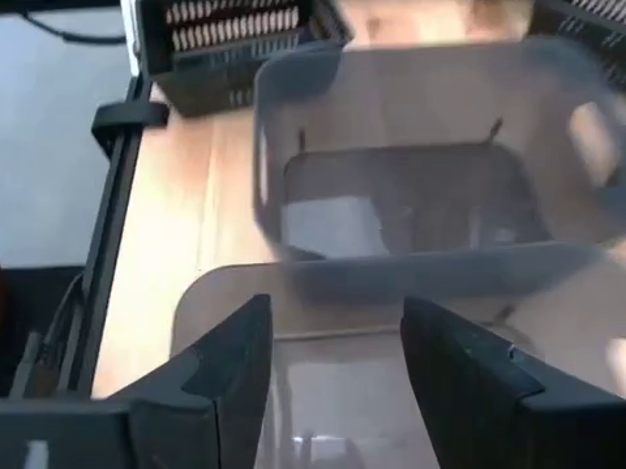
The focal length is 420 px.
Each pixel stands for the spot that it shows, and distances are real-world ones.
Input: What's the distance between the point at <170, 188> and the point at <481, 201>?
Output: Approx. 22 cm
Input: The point at <170, 188> vs the point at <338, 298>, which is nearer the lens?
Output: The point at <338, 298>
Input: Which is at a greater distance from the camera, the point at <167, 60> or the point at <26, 141>?
Output: The point at <26, 141>
Input: Using depth, how far is the point at <254, 322> from the point at <338, 298>?
Output: Approx. 14 cm
